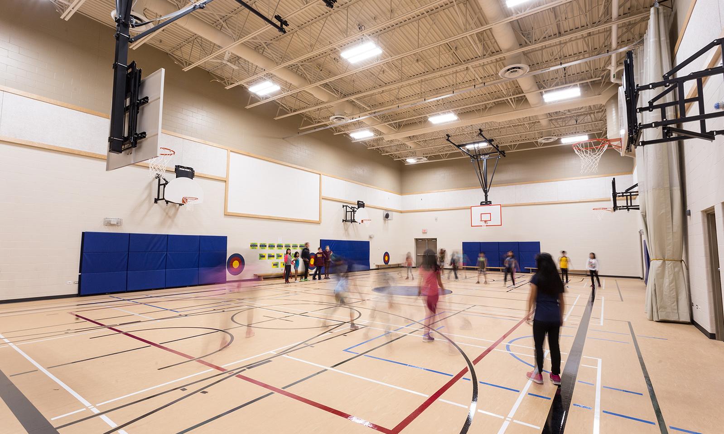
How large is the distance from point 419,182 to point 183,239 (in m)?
17.8

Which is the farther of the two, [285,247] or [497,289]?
[285,247]

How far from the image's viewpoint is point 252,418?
3.20 meters

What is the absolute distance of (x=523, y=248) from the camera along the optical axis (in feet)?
70.5

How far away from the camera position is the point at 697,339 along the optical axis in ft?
19.9

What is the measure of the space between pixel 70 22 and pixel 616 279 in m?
26.1

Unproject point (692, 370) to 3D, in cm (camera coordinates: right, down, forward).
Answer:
(455, 212, 460)

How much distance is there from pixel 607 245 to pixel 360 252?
14379mm

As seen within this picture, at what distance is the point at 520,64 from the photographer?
434 inches

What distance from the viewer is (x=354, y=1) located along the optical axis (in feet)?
32.7

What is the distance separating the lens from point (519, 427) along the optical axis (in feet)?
10.2

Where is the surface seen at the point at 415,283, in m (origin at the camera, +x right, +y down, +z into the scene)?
(2.50, 3.11, 15.69)

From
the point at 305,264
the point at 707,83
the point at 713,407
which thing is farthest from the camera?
the point at 305,264

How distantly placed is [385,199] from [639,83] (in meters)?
17.1

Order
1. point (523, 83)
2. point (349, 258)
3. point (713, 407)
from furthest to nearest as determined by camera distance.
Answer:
point (349, 258)
point (523, 83)
point (713, 407)

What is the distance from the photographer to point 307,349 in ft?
17.5

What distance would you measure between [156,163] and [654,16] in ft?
50.0

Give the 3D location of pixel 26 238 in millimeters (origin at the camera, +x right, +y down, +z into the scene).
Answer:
(-9747, 619, 9688)

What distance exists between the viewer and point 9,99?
9516mm

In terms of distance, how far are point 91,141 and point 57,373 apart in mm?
9593

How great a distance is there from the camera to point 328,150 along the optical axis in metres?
20.3

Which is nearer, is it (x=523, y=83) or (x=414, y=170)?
(x=523, y=83)

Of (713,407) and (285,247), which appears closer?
(713,407)
